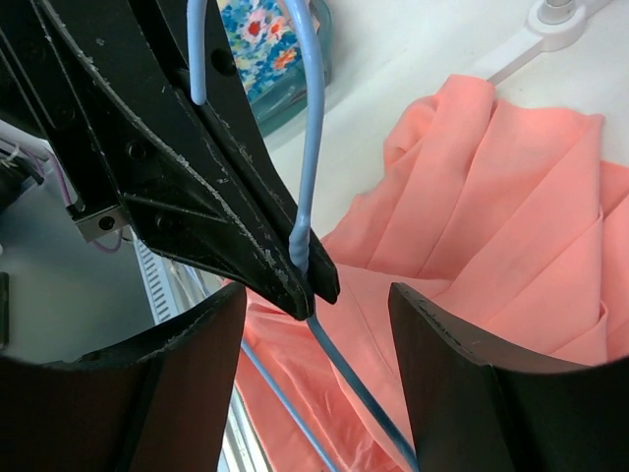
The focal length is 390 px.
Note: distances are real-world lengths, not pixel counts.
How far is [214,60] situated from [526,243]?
1.043 feet

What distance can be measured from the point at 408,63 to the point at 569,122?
215 mm

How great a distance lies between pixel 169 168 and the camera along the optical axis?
12.8cm

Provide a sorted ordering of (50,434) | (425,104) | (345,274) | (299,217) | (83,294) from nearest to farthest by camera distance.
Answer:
(50,434), (299,217), (345,274), (425,104), (83,294)

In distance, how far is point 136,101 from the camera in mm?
108

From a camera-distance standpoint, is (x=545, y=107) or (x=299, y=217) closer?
(x=299, y=217)

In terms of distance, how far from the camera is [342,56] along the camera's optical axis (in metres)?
0.55

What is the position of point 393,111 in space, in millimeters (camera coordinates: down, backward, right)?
(-171, -483, 86)

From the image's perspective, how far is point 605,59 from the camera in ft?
1.32

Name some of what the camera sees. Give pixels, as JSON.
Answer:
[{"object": "blue hanger", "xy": [313, 147]}]

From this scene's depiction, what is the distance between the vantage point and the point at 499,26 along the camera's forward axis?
0.46m

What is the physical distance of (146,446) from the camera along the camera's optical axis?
2.60 inches

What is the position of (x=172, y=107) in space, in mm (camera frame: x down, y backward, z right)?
(-41, -113, -46)

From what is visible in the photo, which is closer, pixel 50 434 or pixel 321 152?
pixel 50 434

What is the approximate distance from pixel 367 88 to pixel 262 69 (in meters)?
0.15

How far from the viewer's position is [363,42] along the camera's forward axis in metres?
0.54

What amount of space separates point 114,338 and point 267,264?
515 millimetres

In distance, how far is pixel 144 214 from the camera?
143 mm
